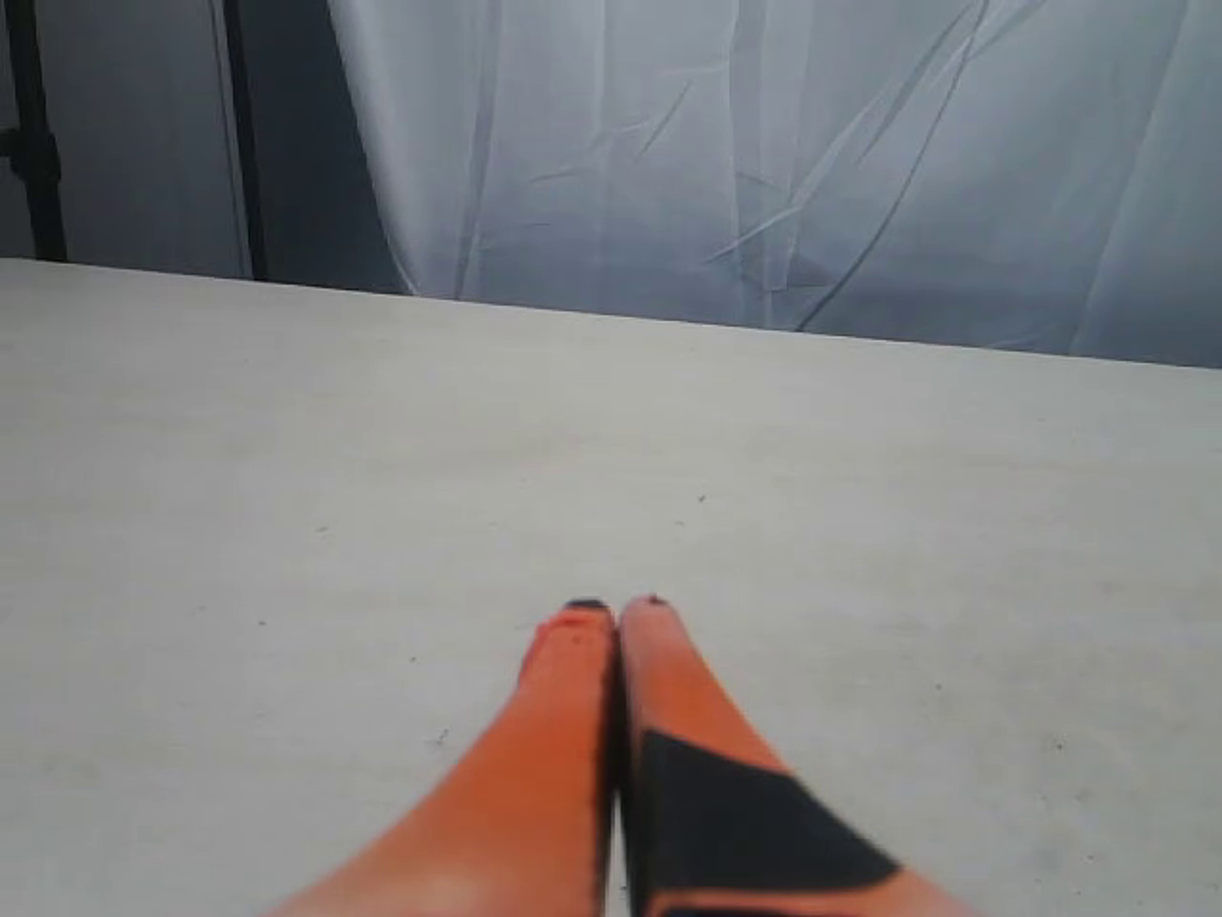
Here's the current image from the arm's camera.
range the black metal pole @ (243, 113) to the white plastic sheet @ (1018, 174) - 710 mm
